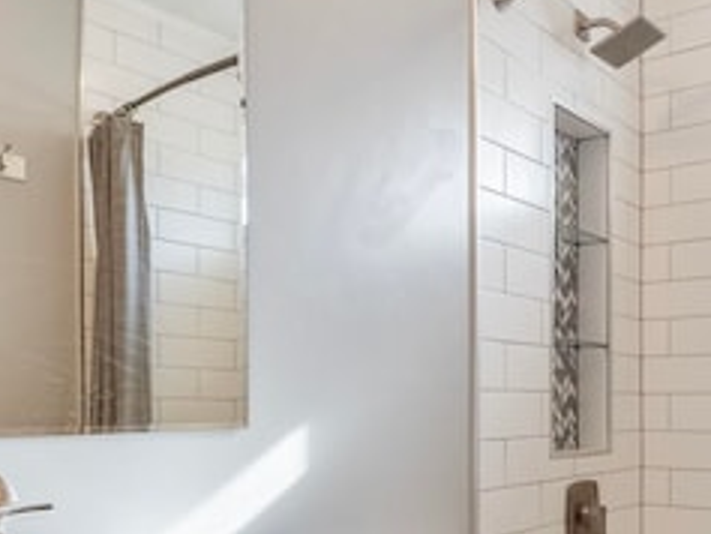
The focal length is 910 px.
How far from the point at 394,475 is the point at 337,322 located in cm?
32

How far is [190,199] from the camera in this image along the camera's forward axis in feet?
4.73

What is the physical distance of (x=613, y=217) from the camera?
2479 mm

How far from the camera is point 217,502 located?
4.55 ft

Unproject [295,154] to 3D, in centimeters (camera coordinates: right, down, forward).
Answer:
(-9, -18, 159)

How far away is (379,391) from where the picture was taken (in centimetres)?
169

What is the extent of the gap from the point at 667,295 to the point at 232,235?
1.51 meters

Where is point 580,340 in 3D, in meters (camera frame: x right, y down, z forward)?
(0.62, 0.20, 2.44)

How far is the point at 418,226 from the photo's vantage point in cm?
183

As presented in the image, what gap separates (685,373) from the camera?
2.46m

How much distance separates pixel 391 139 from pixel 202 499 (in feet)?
2.55

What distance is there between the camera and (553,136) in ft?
7.60

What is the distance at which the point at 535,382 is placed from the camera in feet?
7.03

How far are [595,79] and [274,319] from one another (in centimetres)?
133

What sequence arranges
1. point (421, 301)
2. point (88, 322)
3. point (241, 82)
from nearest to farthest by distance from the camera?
point (88, 322) → point (241, 82) → point (421, 301)

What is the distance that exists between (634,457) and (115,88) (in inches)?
68.9

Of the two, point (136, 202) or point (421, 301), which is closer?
point (136, 202)

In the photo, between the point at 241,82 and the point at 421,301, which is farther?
the point at 421,301

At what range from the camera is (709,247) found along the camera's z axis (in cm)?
245

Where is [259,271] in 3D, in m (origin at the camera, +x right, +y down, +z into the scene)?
(-0.15, 0.01, 1.51)

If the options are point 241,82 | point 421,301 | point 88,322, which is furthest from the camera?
point 421,301

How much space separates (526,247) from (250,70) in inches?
34.3
